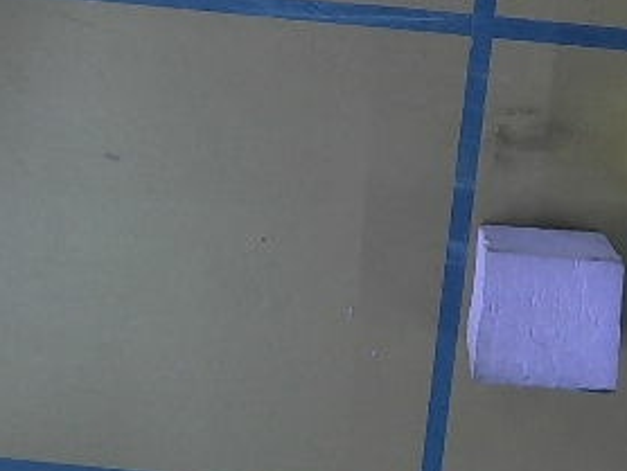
Question: How far is the spot at [382, 183] from where the picture was taken (cm)? A rough figure will do. Format: JSON
Answer: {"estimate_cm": 49}

Question: Would you say the spot at [260, 305] sits under 20 cm away from the camera? Format: JSON
Answer: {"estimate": false}

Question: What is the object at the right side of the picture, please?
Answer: A pale purple block

Question: I need to know which of the spot at [513, 395] and the purple block located at [546, 309] is farther from the camera. Format: JSON
Answer: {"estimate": "spot at [513, 395]"}

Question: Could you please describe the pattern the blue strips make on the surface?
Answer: The blue strips form straight lines that cross like a grid.

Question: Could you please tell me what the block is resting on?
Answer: A flat grey-brown surface

